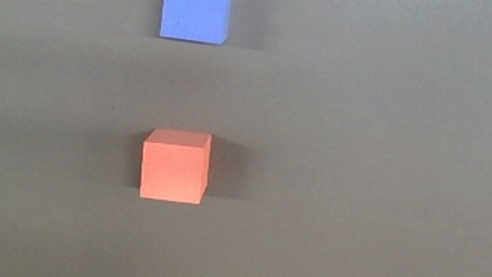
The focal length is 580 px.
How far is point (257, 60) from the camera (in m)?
0.624
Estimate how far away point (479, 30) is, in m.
0.609
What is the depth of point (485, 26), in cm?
60.8
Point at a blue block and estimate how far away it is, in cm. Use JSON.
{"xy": [196, 15], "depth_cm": 55.6}
